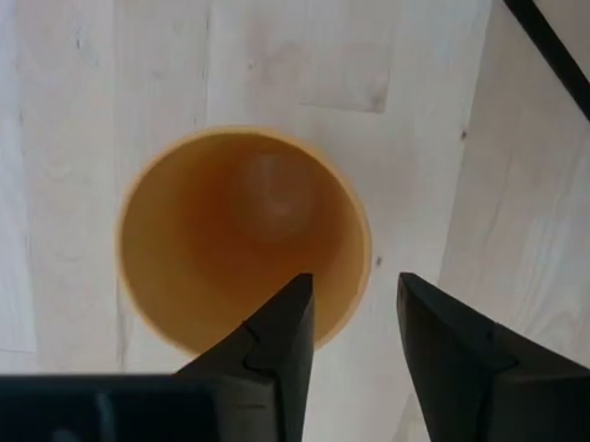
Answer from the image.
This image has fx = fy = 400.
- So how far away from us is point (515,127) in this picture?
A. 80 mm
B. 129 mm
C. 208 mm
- C
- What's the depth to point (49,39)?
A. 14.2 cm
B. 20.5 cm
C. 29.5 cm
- B
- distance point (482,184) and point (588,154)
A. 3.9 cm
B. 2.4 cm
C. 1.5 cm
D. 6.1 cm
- D
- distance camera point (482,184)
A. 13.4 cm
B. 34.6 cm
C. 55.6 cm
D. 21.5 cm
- D
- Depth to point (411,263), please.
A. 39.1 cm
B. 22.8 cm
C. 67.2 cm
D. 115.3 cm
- B
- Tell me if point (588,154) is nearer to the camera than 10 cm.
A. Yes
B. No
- B
